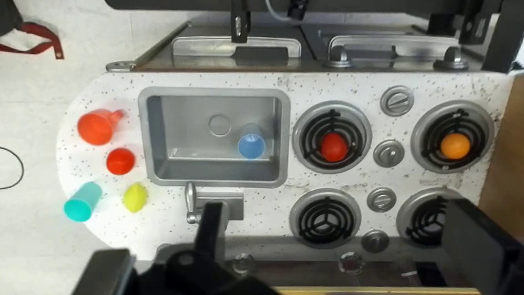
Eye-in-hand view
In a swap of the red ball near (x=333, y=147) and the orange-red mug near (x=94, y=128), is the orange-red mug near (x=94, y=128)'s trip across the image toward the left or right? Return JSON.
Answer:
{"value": "right"}
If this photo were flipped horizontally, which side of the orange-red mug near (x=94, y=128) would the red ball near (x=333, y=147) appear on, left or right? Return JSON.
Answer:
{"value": "left"}
